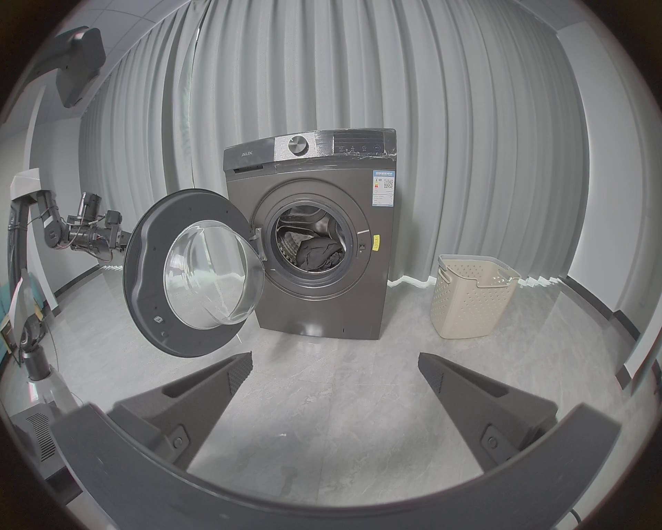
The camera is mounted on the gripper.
Is it the case that point 416,402 is closer to the camera than point 270,388? Answer: yep
Relative to the camera, is point 311,424 farther off than point 473,246? Answer: nope
How far apart are point 361,241 and point 311,424 in real space, point to point? Give it in inches. Just the number. Answer: 25
For this image, determine the depth of point 361,241. Give it in inches. Just the number. Answer: 23
I'd like to know which is nearer the camera: point 354,411 or point 488,304. Answer: point 354,411
